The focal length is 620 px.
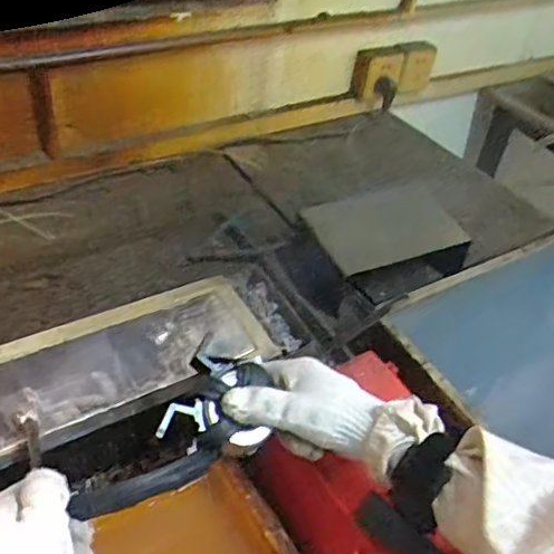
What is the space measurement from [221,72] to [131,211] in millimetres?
331

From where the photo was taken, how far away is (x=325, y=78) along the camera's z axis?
4.072 feet

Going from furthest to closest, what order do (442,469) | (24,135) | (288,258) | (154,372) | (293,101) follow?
(293,101) > (24,135) > (288,258) > (154,372) > (442,469)

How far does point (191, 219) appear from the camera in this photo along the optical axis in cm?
98.1

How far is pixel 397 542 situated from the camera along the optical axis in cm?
48.1

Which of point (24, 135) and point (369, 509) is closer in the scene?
point (369, 509)

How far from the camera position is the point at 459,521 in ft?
1.39

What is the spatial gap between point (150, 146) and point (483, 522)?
0.92 metres

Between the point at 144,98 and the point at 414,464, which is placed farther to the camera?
the point at 144,98

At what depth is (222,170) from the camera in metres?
1.10

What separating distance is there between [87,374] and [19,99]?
1.756ft

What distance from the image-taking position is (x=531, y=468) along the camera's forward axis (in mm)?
419

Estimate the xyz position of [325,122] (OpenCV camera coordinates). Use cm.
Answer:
(10.2, -32.5, 130.7)

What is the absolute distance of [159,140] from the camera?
3.785 feet

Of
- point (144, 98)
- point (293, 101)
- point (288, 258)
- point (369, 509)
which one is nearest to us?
point (369, 509)

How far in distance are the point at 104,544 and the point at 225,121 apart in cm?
80.4

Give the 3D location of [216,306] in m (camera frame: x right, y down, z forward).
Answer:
(-0.069, 0.034, 0.709)

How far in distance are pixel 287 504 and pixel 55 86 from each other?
73.0 centimetres

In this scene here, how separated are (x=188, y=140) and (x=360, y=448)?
84.0 cm

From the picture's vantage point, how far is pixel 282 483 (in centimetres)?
61.1

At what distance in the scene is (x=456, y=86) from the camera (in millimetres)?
1596

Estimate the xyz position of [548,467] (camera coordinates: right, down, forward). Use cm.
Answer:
(18.4, 12.9, 41.9)

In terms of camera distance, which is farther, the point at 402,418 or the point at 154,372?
the point at 154,372
